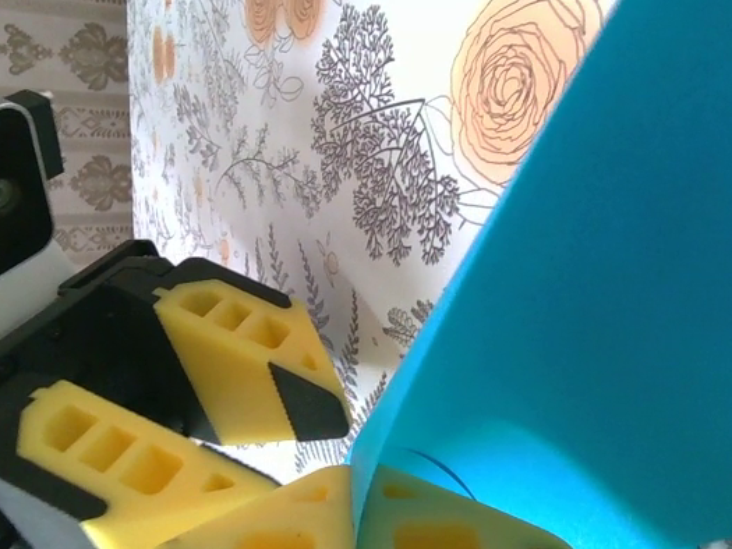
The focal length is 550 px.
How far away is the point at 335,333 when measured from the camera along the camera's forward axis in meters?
0.187

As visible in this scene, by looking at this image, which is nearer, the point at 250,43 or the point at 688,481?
the point at 688,481

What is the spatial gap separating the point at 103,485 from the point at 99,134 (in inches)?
23.93

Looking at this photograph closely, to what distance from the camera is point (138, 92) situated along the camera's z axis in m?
0.479

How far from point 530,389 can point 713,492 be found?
0.098 ft

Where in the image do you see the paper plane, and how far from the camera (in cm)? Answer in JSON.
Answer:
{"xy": [596, 298], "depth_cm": 8.6}

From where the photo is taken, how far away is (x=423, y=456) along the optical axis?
0.346 ft

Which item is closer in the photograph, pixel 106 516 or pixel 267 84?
pixel 106 516

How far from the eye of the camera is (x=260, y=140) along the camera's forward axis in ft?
0.761

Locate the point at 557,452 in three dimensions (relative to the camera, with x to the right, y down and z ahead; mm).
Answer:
(34, 31, 96)

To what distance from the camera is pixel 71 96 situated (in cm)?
59.0

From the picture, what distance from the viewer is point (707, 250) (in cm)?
7.5

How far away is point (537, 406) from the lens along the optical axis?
0.316 ft

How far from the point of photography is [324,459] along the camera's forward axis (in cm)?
20.4

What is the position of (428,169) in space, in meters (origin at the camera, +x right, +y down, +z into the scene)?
(0.015, -0.026, 0.135)

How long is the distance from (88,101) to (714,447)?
67.2 centimetres

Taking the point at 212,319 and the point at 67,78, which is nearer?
the point at 212,319

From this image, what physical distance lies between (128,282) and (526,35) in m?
0.124
